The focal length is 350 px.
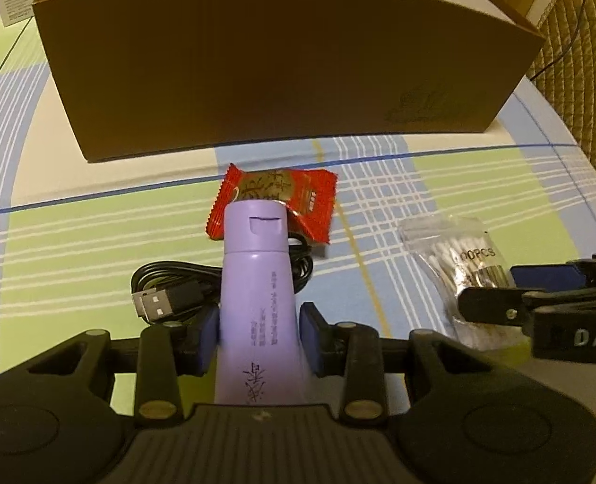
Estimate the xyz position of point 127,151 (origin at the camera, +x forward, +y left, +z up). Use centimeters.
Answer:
(20.5, 11.0, 5.8)

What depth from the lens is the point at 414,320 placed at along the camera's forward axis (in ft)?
0.65

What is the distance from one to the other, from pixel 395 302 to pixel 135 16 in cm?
20.5

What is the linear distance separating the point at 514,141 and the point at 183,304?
0.34 m

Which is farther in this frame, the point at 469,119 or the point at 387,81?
the point at 469,119

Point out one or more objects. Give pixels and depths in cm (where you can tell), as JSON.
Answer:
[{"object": "purple tube", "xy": [256, 282], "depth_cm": 13.9}, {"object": "brown cardboard box", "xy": [271, 64], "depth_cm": 17.8}, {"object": "red snack packet", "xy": [284, 197]}, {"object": "black USB cable", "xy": [167, 296]}]

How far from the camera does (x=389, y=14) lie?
162mm

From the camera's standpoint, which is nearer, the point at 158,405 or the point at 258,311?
the point at 158,405

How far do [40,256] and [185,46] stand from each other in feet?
0.48

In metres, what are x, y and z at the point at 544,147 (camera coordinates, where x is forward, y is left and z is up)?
(0.317, -0.284, 0.100)

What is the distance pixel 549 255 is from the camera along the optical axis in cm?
24.4

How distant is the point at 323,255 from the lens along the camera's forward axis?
206 mm

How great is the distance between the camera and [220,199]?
0.20 m

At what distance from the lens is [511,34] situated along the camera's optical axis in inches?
7.32

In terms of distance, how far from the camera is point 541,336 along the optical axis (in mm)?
113

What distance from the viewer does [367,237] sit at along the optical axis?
21.8 cm

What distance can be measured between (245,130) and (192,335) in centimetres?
15.5

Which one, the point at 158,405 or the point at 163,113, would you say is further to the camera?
the point at 163,113
